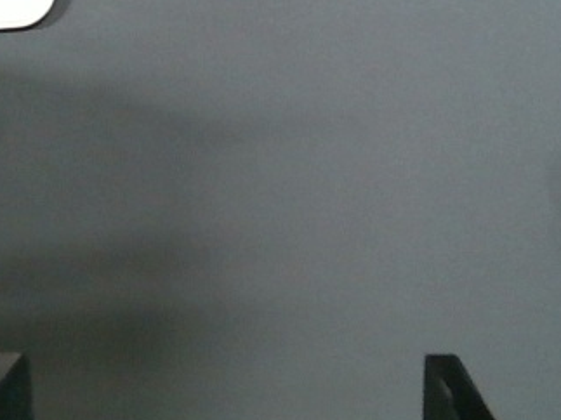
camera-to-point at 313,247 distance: 576 mm
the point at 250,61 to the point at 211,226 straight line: 143 mm
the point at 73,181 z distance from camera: 560 mm
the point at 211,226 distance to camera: 571 mm
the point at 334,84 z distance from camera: 540 mm
